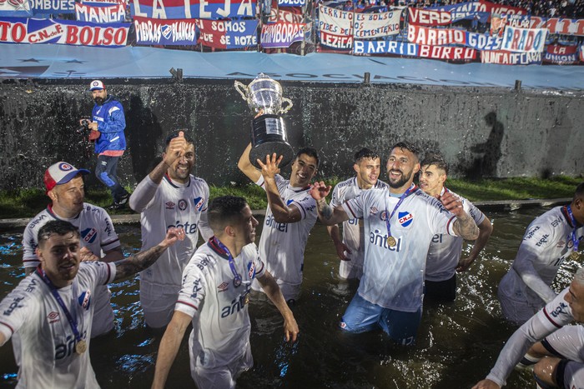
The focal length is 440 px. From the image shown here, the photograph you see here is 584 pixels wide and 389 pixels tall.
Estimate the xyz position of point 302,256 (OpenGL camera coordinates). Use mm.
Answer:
(129, -765, -5414)

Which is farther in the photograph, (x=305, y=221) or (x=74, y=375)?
(x=305, y=221)

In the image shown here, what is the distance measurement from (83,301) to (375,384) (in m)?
2.96

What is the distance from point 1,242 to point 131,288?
3.06 metres

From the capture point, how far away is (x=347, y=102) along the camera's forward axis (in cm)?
1163

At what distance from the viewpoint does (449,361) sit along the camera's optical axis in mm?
4949

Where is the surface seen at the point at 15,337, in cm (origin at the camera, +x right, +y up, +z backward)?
(-190, -98, -300)

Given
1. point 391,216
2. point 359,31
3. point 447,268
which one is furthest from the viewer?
point 359,31

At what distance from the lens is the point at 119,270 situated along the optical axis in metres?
3.66

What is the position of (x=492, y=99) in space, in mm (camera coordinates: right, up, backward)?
(5870, 2782, -12789)

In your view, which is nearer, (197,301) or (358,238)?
(197,301)

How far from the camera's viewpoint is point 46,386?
295cm

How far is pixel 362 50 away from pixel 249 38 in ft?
14.1

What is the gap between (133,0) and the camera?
1212 cm

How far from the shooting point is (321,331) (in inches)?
214

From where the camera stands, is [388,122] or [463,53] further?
[463,53]

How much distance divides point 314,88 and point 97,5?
6311 mm

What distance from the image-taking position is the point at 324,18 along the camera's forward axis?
47.4ft

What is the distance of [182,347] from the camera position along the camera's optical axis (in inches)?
194

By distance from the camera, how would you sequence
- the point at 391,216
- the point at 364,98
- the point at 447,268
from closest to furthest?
the point at 391,216, the point at 447,268, the point at 364,98

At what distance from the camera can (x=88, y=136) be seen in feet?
32.0

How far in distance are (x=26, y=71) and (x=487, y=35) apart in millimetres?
15188

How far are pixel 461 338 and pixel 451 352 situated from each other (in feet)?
1.23
